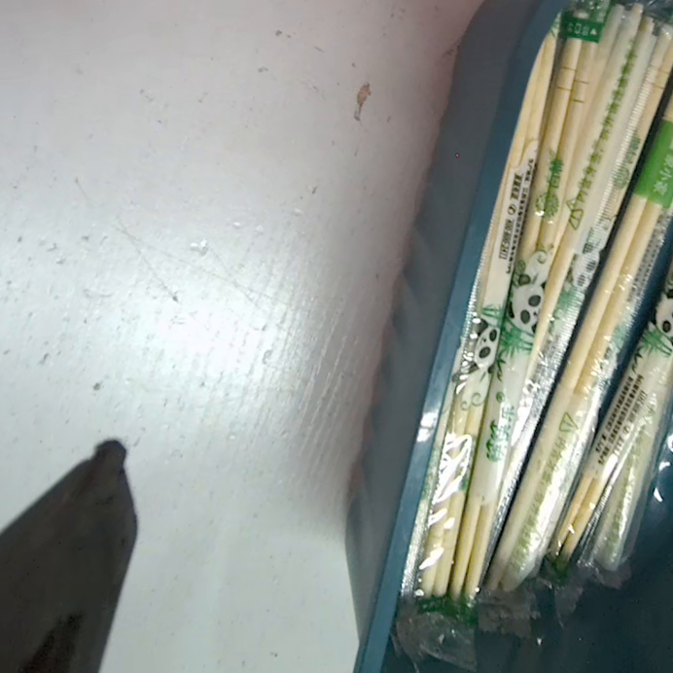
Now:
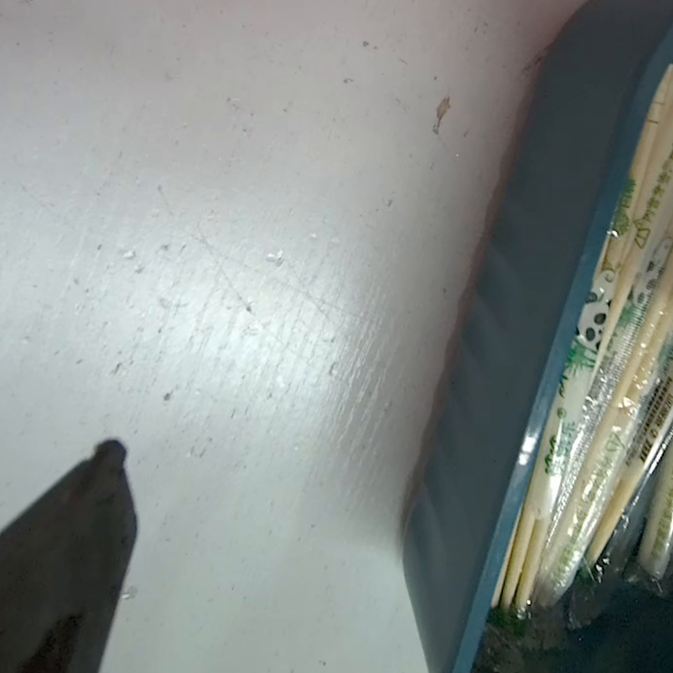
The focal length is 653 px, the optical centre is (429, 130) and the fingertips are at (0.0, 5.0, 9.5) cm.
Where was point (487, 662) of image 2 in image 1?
[435, 651]
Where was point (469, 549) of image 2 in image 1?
[382, 533]
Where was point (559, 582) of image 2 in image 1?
[520, 569]
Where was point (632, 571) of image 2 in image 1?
[588, 559]
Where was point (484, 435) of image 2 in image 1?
[401, 417]
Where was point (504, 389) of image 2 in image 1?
[415, 368]
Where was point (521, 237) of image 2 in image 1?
[435, 217]
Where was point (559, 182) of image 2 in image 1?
[460, 159]
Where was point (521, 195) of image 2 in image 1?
[437, 176]
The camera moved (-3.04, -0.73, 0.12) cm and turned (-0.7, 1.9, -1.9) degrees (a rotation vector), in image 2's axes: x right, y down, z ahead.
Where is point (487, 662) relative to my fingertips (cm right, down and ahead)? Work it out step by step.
Match in image 1: (435, 651)
Lens distortion: small
Corrected for the turn = (435, 651) rotated by (0.7, -1.9, 1.9) degrees = (396, 638)
Parallax in x = 396 - 487 = -91 px
Pixels from centre = 396 - 429 = -33 px
Depth = (focal length · move right - pixels from centre · move ahead) / parallax = (653 · (-3.04) - (-33) · 0.12) / (-91) = (-1985.12 - (-3.96)) / (-91) = -1981.16 / (-91) = 21.8 cm
Right of the camera ≈ 2.0 cm
Down from the camera ≈ 16.7 cm
From the fingertips = (right, down, depth) - fingertips = (2.0, 16.7, 21.8) - (0.0, 5.0, 9.5) = (2.0, 11.7, 12.3) cm
Between the fingers? no
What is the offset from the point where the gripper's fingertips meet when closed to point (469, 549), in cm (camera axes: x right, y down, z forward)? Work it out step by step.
Match in image 1: (382, 533)
Lens distortion: small
Corrected for the turn = (382, 533) rotated by (0.7, -1.9, 1.9) degrees = (347, 521)
Parallax in x = 347 - 469 = -122 px
Pixels from centre = 347 - 429 = -82 px
Depth = (focal length · move right - pixels from centre · move ahead) / parallax = (653 · (-3.04) - (-82) · 0.12) / (-122) = (-1985.12 - (-9.84)) / (-122) = -1975.28 / (-122) = 16.2 cm
Right of the camera ≈ 1.0 cm
Down from the camera ≈ 9.7 cm
From the fingertips = (right, down, depth) - fingertips = (1.0, 9.7, 16.2) - (0.0, 5.0, 9.5) = (1.0, 4.7, 6.7) cm
Between the fingers? no
